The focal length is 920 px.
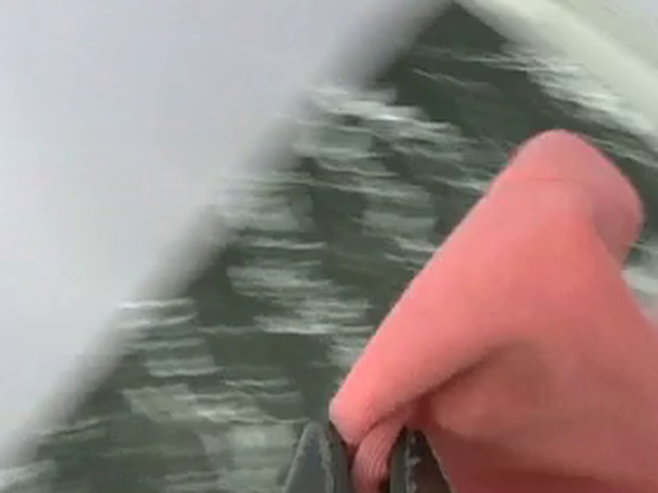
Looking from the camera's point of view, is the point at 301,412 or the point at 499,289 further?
the point at 301,412

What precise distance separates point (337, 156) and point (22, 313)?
0.948 feet

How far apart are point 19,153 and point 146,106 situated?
9.6 centimetres

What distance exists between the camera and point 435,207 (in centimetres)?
70.9

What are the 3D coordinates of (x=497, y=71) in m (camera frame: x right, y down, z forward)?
(0.131, -0.135, 0.722)

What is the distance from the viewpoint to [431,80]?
2.480ft

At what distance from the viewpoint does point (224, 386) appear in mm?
768

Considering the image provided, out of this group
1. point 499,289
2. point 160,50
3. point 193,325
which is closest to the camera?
point 499,289

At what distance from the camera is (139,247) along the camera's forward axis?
782 millimetres

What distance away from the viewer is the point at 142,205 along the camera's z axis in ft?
2.47

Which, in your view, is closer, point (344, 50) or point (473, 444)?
point (473, 444)

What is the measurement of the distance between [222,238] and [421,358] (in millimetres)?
700

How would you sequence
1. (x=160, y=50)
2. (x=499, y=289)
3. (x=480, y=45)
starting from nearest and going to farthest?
(x=499, y=289)
(x=160, y=50)
(x=480, y=45)

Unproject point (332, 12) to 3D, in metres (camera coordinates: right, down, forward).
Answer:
(0.004, -0.179, 0.727)

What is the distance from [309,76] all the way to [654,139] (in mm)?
279

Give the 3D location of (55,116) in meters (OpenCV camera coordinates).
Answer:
(-0.189, -0.089, 0.662)

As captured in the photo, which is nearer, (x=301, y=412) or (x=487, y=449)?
(x=487, y=449)

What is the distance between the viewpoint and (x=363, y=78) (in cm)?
78.5

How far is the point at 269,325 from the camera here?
2.504 feet

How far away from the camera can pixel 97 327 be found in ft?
2.68

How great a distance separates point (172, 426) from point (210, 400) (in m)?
0.04

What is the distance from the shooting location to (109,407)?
32.94 inches

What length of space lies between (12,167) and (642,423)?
1.944 feet
